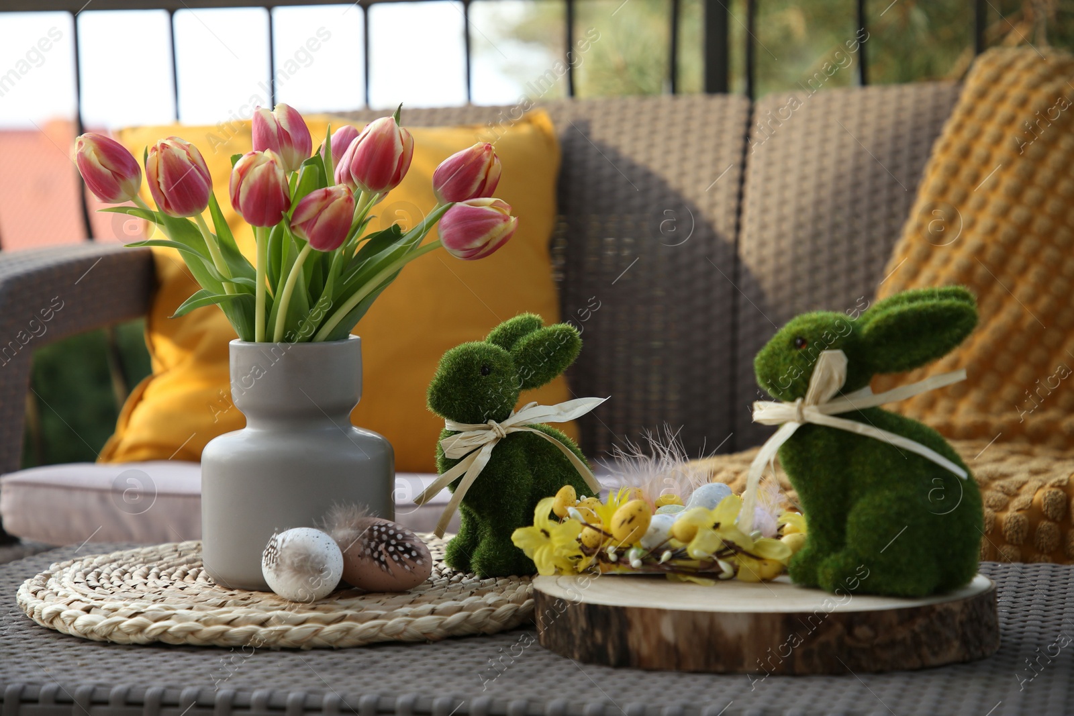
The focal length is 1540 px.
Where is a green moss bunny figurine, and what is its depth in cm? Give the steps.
Pixel: (874, 476)
Edges: (866, 311), (889, 594)
Span in pixels = sqrt((889 - 866)**2 + (594 - 311)**2) = 284 px
Real span ~ 18.1 cm
Distance from the camera = focal length * real span / span in pixels = 1540 * 18.1 / 284 = 98.1 cm
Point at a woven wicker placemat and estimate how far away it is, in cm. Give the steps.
Pixel: (258, 617)
Edges: (17, 599), (529, 612)
Span in pixels = sqrt((529 - 17)**2 + (612 - 599)**2) = 512 px
Real span ~ 34.9 cm
Distance from the camera = focal length * real span / span in pixels = 1540 * 34.9 / 512 = 105.0 cm
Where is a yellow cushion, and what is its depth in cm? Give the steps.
Pixel: (384, 331)
Edges: (103, 450), (554, 218)
Span in pixels = sqrt((554 - 103)**2 + (450 - 218)**2) = 507 px
Real span ~ 56.1 cm
Distance from the camera = focal length * real span / span in pixels = 1540 * 56.1 / 507 = 170.4 cm
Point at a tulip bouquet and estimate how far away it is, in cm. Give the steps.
Pixel: (301, 220)
Edges: (105, 211), (513, 227)
Span in pixels = sqrt((513 - 105)**2 + (227 - 211)**2) = 408 px
Real span ~ 29.0 cm
Distance from the camera = focal length * real span / span in pixels = 1540 * 29.0 / 408 = 109.5 cm
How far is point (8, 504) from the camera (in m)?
1.58
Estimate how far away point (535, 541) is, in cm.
105.0
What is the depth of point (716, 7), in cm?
212.5
